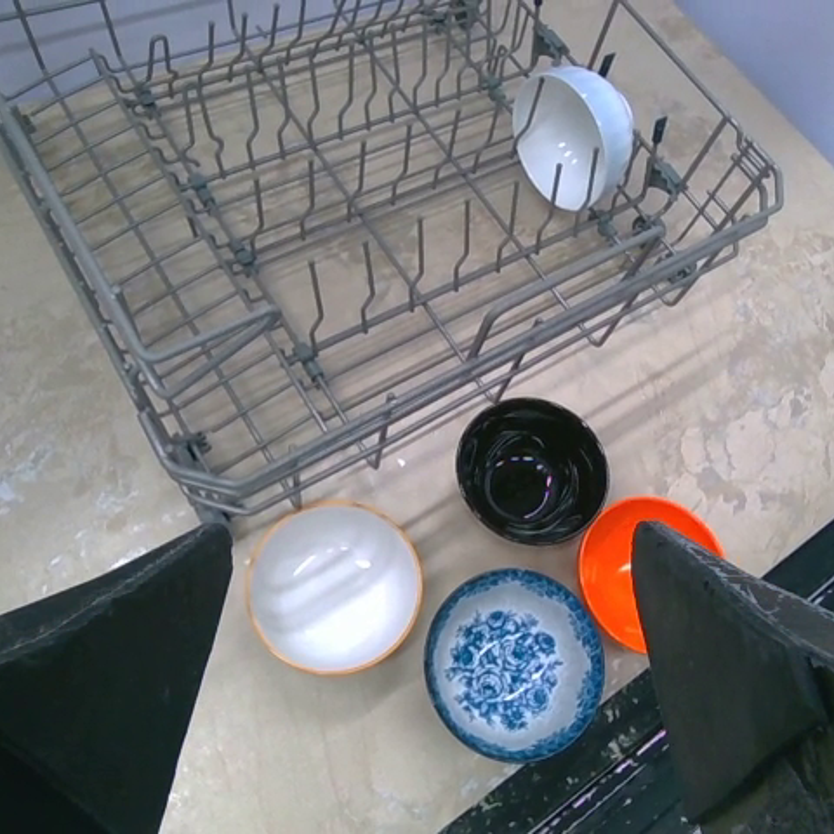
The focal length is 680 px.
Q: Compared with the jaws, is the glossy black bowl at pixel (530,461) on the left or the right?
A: Right
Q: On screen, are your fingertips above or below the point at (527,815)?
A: Above
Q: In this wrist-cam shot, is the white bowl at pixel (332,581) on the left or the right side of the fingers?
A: Left
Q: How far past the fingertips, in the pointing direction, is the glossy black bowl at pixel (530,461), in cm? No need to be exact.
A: Approx. 25 cm
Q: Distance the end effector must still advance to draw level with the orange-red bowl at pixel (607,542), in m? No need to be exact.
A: Approx. 0.19 m
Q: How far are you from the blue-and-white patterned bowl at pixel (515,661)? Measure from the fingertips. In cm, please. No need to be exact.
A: Approx. 36 cm
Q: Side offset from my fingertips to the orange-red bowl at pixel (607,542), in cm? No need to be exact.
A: 11 cm right
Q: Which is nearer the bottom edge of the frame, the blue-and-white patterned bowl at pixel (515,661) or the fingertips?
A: The blue-and-white patterned bowl at pixel (515,661)
